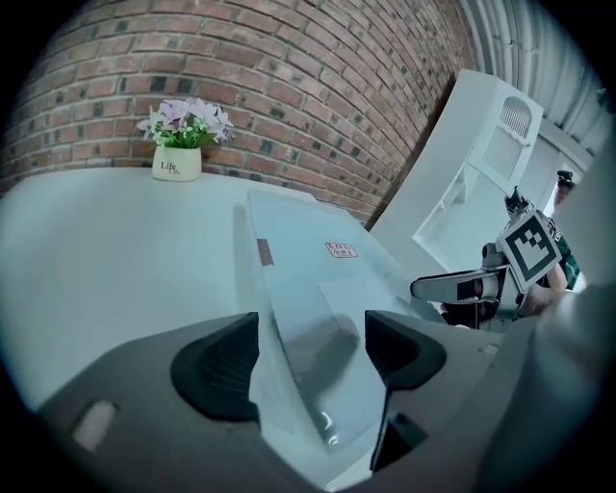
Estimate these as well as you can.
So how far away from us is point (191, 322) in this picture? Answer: Maybe 11.3 cm.
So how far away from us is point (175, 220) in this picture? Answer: Maybe 19.1 cm.
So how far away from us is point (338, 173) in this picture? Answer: Maybe 58.9 cm.
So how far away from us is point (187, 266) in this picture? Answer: Maybe 15.3 cm.
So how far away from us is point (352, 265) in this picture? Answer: Maybe 17.4 cm.
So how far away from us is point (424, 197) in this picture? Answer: Maybe 64.1 cm.
